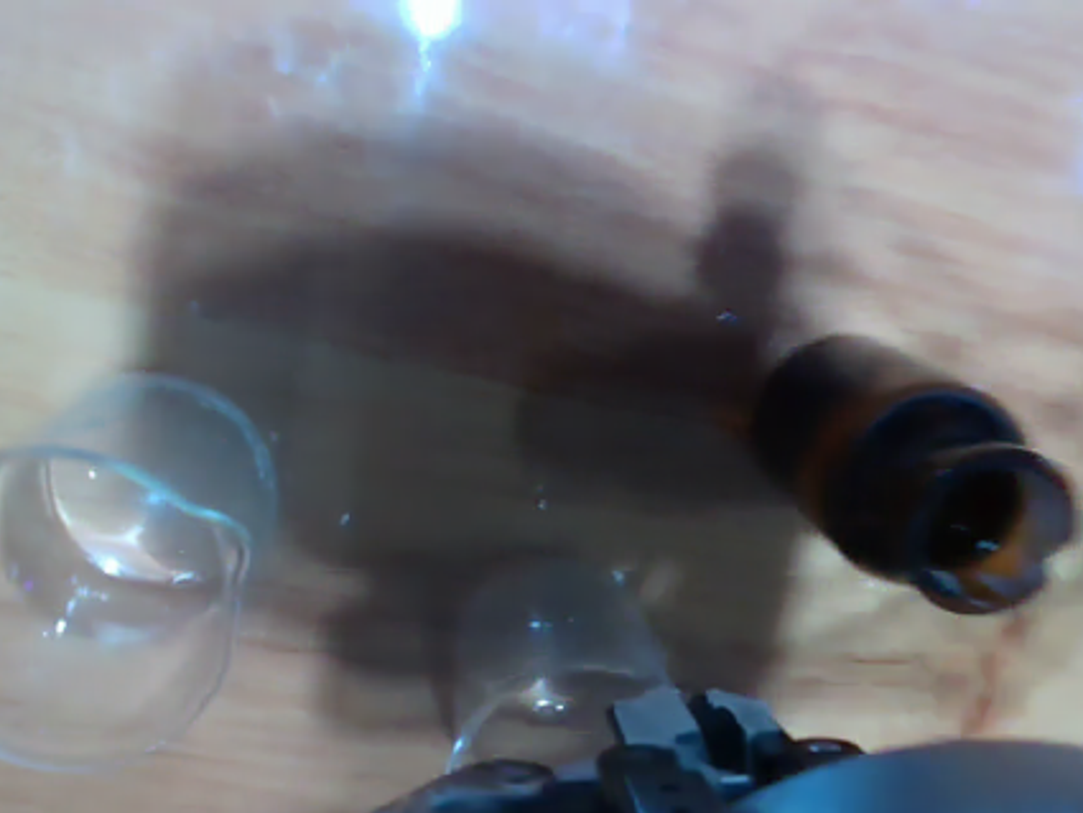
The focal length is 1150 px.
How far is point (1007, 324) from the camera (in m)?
0.36
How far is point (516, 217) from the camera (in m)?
0.34
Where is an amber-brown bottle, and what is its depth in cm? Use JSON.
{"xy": [905, 462], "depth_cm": 28.0}
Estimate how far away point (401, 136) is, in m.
0.33
